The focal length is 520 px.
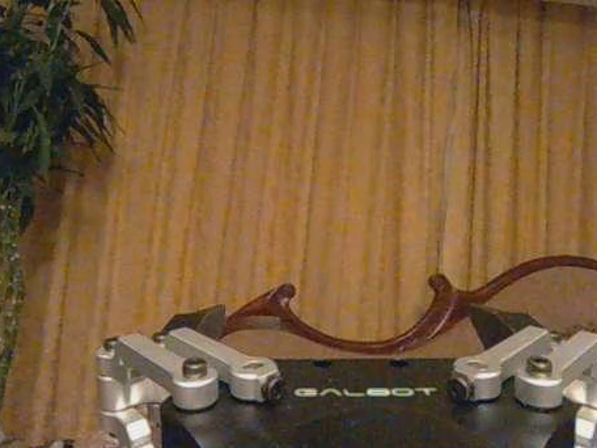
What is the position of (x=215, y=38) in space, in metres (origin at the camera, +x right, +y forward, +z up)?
(-0.393, 2.402, 0.876)

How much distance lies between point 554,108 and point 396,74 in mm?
806

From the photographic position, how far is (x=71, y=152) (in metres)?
2.34

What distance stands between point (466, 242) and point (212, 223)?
1.18m

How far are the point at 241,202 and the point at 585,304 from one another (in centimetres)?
146.6

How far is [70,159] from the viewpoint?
7.654 ft

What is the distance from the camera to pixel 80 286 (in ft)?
7.70

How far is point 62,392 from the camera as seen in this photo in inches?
92.28

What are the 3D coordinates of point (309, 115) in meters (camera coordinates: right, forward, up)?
(0.052, 2.398, 0.509)

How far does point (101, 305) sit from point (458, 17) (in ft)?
7.08

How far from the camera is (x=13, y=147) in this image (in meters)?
1.69

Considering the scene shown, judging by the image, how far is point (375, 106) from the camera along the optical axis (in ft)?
7.90

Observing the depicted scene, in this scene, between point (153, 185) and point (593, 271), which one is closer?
point (593, 271)

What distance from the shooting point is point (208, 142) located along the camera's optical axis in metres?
2.38

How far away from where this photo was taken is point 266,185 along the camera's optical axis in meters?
2.38

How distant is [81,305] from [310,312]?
1.02 meters

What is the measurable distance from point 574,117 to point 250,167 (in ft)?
5.24

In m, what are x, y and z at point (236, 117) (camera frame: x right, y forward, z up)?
(-0.289, 2.390, 0.499)

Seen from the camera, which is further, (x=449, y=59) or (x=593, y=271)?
(x=449, y=59)

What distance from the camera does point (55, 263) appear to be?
2.33 metres

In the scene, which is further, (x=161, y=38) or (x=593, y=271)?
(x=161, y=38)
